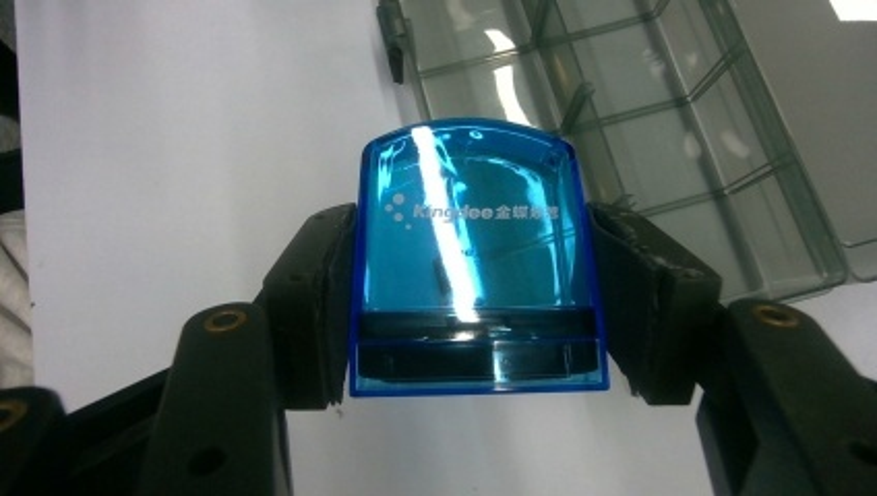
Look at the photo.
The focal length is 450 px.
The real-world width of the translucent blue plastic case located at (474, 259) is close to 0.05 m.
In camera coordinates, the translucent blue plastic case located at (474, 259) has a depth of 0.09 m.
